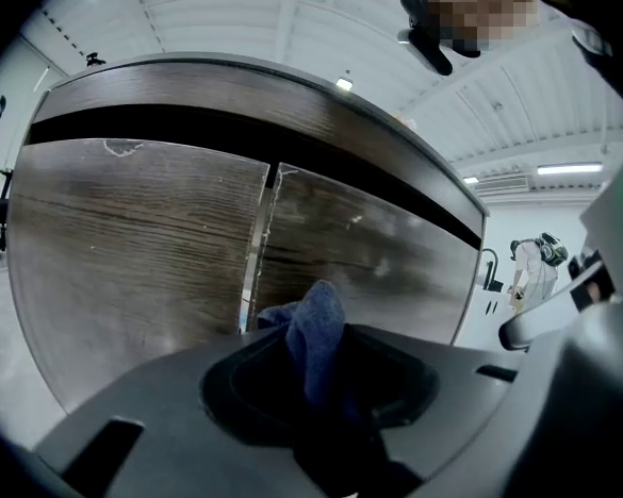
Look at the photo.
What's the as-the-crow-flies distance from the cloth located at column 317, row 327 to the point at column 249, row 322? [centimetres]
Best guess: 6.4 centimetres.
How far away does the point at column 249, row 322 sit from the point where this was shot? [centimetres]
I'd say 11.4 centimetres.
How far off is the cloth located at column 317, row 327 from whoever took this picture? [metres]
Roughly 0.079 metres.
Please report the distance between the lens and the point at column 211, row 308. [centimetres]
Roughly 10.3 centimetres.
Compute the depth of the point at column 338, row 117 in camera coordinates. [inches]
Around 4.4 inches.
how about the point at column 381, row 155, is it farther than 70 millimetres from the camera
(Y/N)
Y
